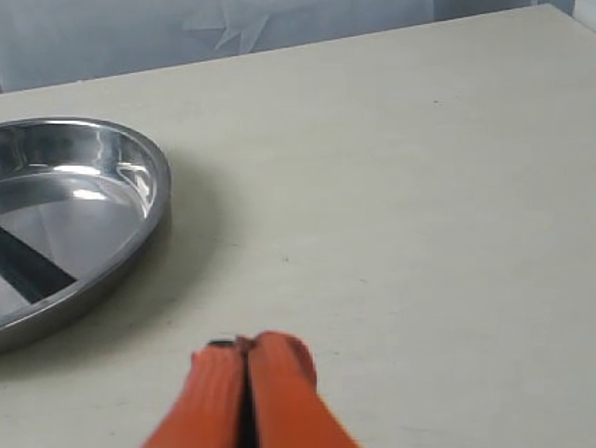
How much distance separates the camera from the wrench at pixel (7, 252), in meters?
0.440 meters.
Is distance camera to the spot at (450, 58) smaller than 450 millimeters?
no
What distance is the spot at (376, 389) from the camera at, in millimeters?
Around 337 millimeters.
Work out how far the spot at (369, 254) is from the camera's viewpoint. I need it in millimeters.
Maybe 417 millimeters.
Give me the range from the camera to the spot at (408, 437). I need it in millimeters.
315 millimeters, roughly.
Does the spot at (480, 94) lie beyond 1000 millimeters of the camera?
no
